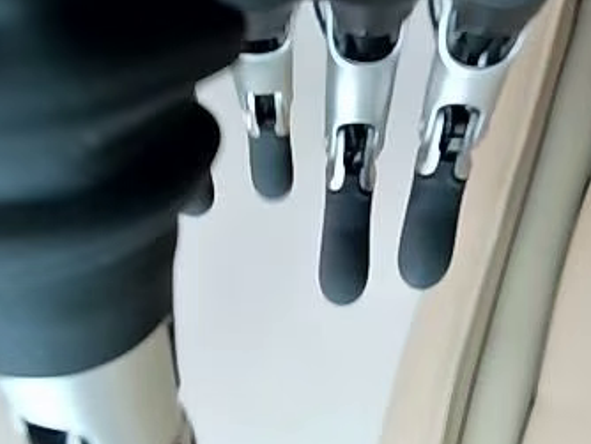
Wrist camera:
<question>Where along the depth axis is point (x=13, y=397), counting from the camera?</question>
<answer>6.2 centimeters</answer>
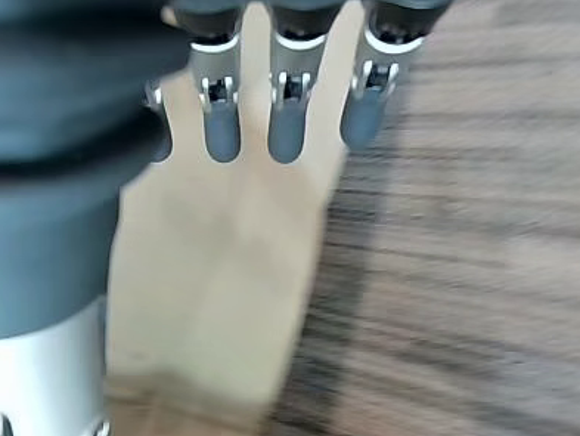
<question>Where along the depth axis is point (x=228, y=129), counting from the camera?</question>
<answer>16.7 centimeters</answer>
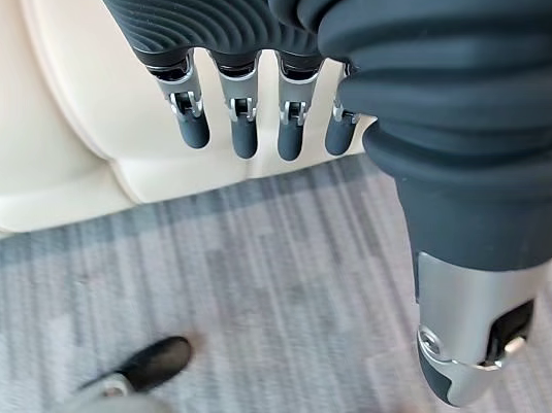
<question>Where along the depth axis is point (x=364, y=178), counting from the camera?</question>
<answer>68.8 centimeters</answer>
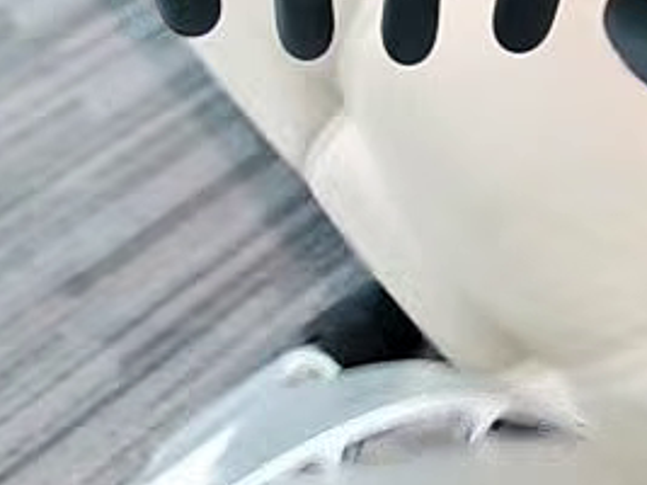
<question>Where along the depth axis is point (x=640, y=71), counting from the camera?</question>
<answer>6.7 centimeters</answer>
